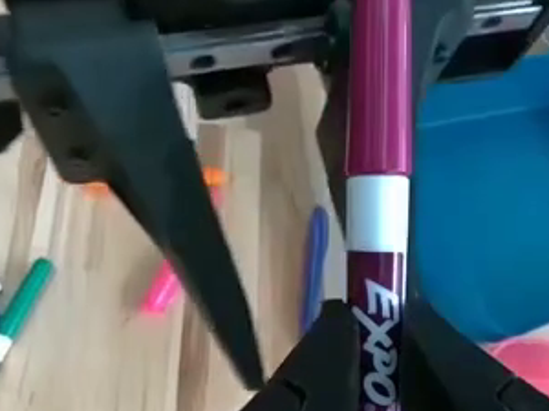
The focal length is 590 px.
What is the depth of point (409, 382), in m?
0.086
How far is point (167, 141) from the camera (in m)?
0.121
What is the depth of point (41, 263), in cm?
32.4
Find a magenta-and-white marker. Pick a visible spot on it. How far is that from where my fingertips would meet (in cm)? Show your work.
Where the fingertips would meet: at (382, 323), depth ~ 10.9 cm
Magenta-and-white marker: at (379, 30), depth ~ 10.3 cm
Forward = object depth - fingertip depth = 10.3 - 10.9 = -0.6 cm
Right of the fingertips ~ -0.1 cm
Down from the fingertips ~ -5.2 cm
Straight-line distance = sqrt(forward**2 + right**2 + down**2) = sqrt((-0.6)**2 + (-0.1)**2 + (-5.2)**2) = 5.2 cm
